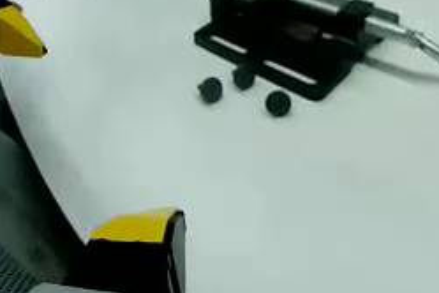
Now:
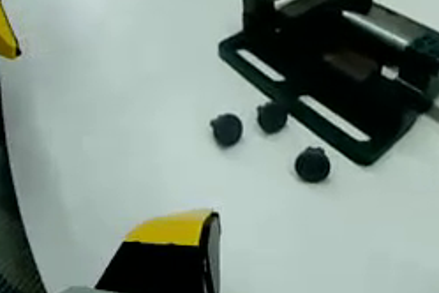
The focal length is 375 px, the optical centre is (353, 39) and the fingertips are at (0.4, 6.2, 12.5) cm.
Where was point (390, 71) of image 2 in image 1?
[329, 35]
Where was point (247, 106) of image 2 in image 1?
[224, 71]
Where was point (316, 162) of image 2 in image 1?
[280, 101]
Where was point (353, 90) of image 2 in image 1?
[302, 50]
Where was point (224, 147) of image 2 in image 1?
[209, 103]
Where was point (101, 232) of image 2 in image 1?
[115, 180]
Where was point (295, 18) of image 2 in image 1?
[252, 3]
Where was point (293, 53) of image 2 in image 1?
[253, 30]
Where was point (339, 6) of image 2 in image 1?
out of view
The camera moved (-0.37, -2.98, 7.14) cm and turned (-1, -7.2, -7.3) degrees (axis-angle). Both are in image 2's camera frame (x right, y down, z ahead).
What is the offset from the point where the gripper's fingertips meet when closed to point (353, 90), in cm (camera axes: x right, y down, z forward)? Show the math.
In image 1: (302, 50)
Lens distortion: small
Without the rotation = (302, 50) rotated by (1, 7.2, 7.3) degrees = (349, 40)
Parallax in y = 40 - 90 = -50 px
Pixels from centre = 40 - 39 = 1 px
Depth = (focal length × move down - pixels from centre × move ahead) / parallax = (375 × (-2.98) - 1 × 7.14) / (-50) = (-1117.5 - 7.14) / (-50) = -1124.64 / (-50) = 22.5 cm
Right of the camera = (x - centre x) × depth / focal length = (353 - 353) × 22.5 / 375 = 0.0 cm
Down from the camera = (y - centre y) × depth / focal length = (90 - 39) × 22.5 / 375 = 3.1 cm
From the fingertips = (right, down, depth) - fingertips = (0.0, 3.1, 22.5) - (0.4, 6.2, 12.5) = (-0.4, -3.1, 10.0) cm
If I closed now, would that point be between the fingertips? no
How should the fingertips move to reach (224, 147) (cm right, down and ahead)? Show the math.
In image 1: (209, 103)
Lens distortion: large, but it mostly cancels out here
Without the rotation = (209, 103) rotated by (1, 7.2, 7.3) degrees = (255, 79)
Parallax in y = 79 - 147 = -68 px
Pixels from centre = 79 - 39 = 40 px
Depth = (focal length × move down - pixels from centre × move ahead) / parallax = (375 × (-2.98) - 40 × 7.14) / (-68) = (-1117.5 - 285.6) / (-68) = -1403.1 / (-68) = 20.6 cm
Right of the camera ≈ -7.6 cm
Down from the camera ≈ 6.4 cm
From the fingertips = (right, down, depth) - fingertips = (-7.6, 6.4, 20.6) - (0.4, 6.2, 12.5) = (-8.0, 0.2, 8.1) cm
If I closed now, would that point be between the fingertips? no
